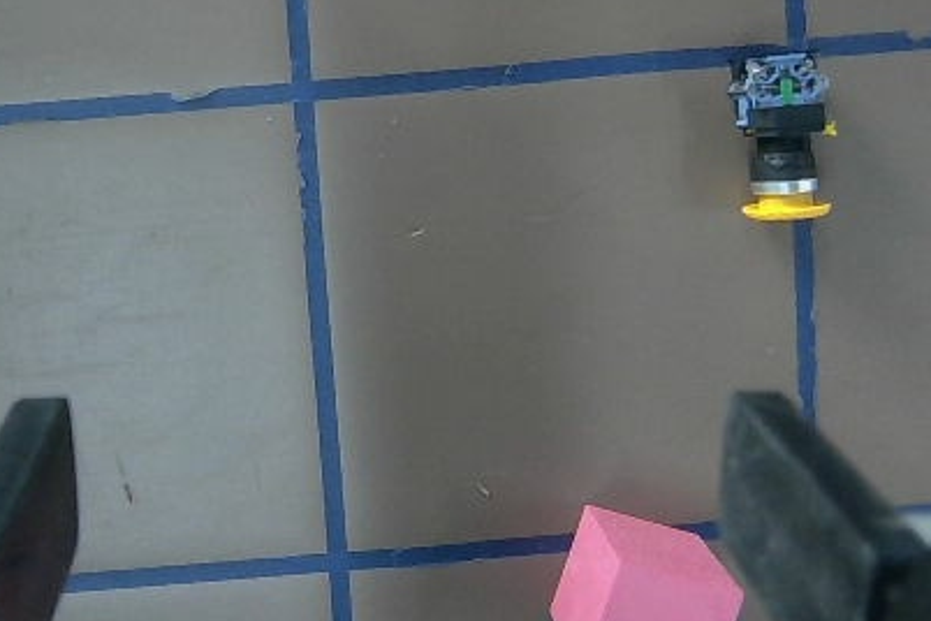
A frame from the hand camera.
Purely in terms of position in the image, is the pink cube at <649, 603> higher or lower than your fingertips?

In the image, the pink cube at <649, 603> appears lower than the fingertips.

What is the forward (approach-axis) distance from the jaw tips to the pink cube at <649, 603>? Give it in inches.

Estimated 11.1 inches.

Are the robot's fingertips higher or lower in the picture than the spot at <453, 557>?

In the picture, the robot's fingertips appear higher than the spot at <453, 557>.

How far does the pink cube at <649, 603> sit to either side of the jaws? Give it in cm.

Probably 12.7 centimeters right.

